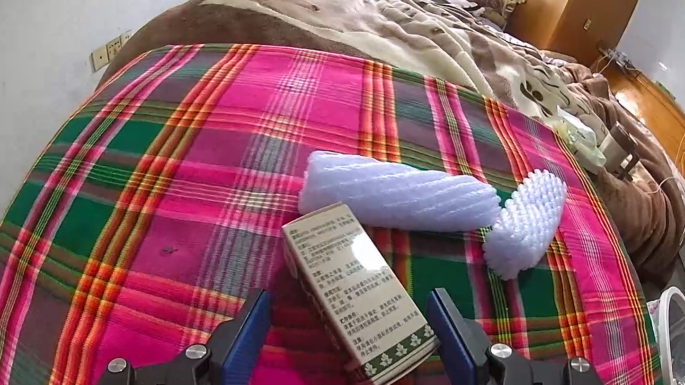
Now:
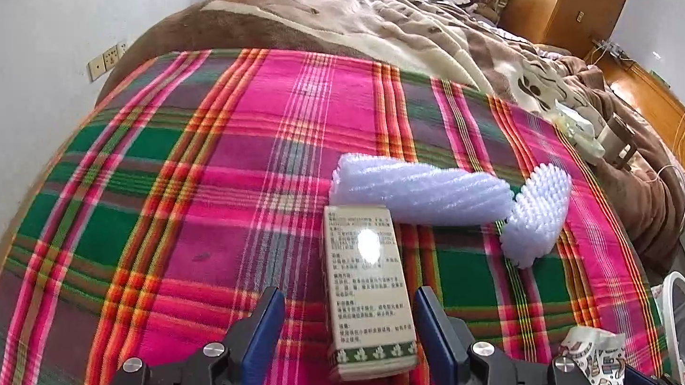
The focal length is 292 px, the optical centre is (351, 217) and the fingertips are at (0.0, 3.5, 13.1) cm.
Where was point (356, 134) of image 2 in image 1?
[337, 132]
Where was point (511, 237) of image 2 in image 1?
[494, 246]
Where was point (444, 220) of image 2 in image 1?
[420, 224]
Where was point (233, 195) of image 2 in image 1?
[204, 191]
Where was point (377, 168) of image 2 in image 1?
[347, 167]
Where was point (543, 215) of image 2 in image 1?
[532, 225]
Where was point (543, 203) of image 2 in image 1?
[533, 212]
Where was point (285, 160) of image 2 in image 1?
[260, 156]
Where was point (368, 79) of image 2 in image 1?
[358, 76]
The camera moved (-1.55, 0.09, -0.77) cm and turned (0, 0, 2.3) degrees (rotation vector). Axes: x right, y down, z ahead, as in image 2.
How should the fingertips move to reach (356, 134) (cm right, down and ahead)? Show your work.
Match in image 1: (337, 132)
Lens distortion: small
With the camera's turn undone = (337, 132) rotated by (0, 0, -2.3) degrees = (334, 133)
Shift in x = 334 − 356 = -22 px
Pixels from centre = 334 − 351 = -17 px
Depth = (focal length × move right − pixels from centre × move ahead) / shift = (292 × (-1.55) − (-17) × (-0.77)) / (-22) = (-452.6 − 13.09) / (-22) = -465.69 / (-22) = 21.2 cm
Right of the camera ≈ 0.4 cm
Down from the camera ≈ -6.2 cm
Offset = (right, down, depth) − fingertips = (0.4, -6.2, 21.2) − (0.0, 3.5, 13.1) = (0.4, -9.7, 8.1) cm
Between the fingers? no
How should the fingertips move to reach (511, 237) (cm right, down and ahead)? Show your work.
Match in image 1: (494, 246)
Lens distortion: too large to triangulate
Depth by eye ≈ 15.3 cm
Right of the camera ≈ 9.4 cm
Down from the camera ≈ 1.2 cm
Offset = (right, down, depth) − fingertips = (9.4, 1.2, 15.3) − (0.0, 3.5, 13.1) = (9.4, -2.3, 2.2) cm
Between the fingers? no
